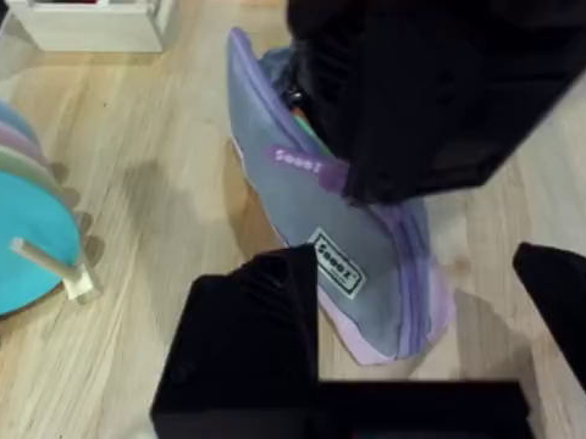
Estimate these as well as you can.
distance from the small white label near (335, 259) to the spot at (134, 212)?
approx. 0.165 m
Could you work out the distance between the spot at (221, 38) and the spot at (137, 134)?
approx. 0.121 m
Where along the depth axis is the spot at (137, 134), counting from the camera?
approx. 0.361 m
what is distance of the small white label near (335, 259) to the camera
approx. 0.241 m
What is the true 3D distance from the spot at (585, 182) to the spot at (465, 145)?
approx. 0.266 m
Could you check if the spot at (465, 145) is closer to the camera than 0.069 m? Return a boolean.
false
